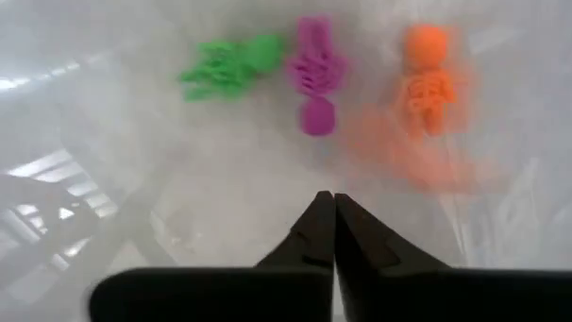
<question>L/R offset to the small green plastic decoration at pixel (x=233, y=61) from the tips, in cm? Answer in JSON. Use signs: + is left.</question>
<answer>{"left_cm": 3.3}</answer>
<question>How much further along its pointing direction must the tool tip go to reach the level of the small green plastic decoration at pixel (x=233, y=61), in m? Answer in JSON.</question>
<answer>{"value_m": 0.006}</answer>
